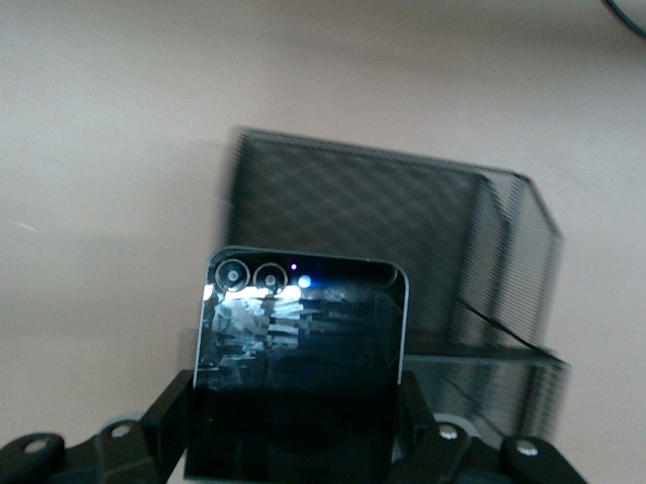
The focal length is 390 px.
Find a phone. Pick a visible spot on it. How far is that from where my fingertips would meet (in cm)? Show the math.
Where the fingertips would meet: at (299, 385), depth ≈ 16.4 cm
Phone: at (297, 380), depth ≈ 14.6 cm
Forward = object depth − fingertip depth = 14.6 − 16.4 = -1.8 cm
Right of the fingertips ≈ 0.0 cm
Down from the fingertips ≈ -0.8 cm
Straight-line distance = √(forward² + right² + down²) = √((-1.8)² + 0.0² + (-0.8)²) = 2.0 cm
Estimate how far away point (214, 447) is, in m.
0.144
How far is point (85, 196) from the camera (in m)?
0.340
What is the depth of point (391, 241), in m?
0.394
